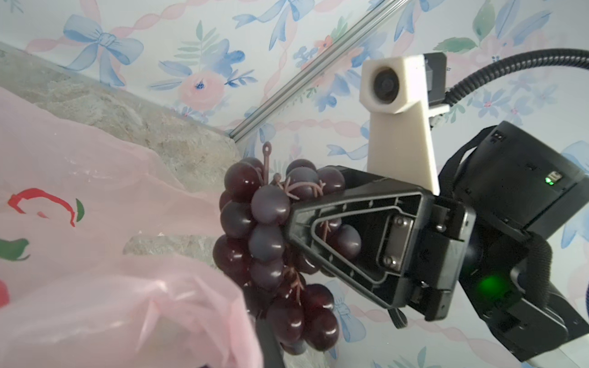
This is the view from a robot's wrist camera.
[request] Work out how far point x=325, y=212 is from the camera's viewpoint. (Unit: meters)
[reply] 0.161
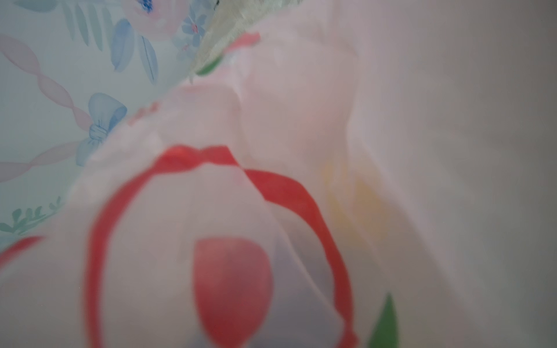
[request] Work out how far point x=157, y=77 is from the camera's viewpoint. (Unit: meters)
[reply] 0.437
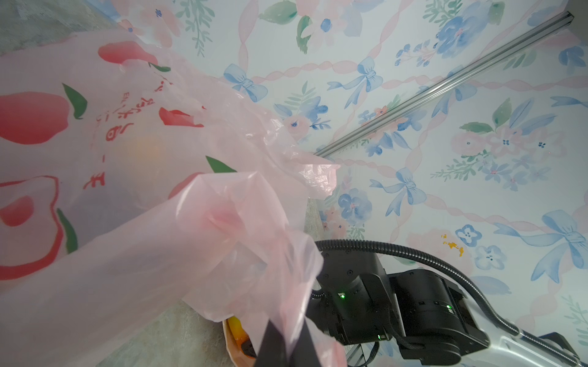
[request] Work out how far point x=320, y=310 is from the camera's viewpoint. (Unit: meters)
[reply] 0.274
